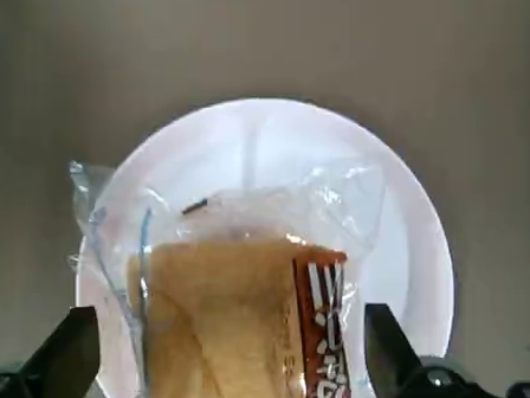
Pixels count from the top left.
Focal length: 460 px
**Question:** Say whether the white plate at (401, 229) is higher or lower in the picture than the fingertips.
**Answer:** Higher.

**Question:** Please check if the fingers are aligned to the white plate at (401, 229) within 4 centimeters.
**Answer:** no

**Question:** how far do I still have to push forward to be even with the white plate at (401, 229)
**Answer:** 8.1 centimeters forward.

